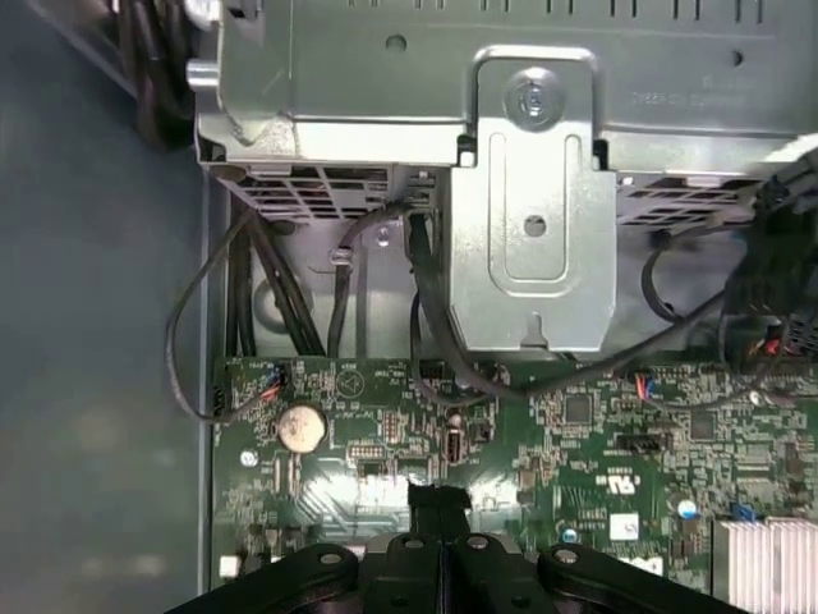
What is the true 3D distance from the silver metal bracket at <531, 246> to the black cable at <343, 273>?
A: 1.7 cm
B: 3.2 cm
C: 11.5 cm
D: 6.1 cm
C
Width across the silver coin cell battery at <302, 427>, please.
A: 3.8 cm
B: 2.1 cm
B
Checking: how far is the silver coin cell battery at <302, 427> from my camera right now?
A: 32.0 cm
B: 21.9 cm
B
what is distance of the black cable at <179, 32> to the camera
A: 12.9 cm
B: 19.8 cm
A
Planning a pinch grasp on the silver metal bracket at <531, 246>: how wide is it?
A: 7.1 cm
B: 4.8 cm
B
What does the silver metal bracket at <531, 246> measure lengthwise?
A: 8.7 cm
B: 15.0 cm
A
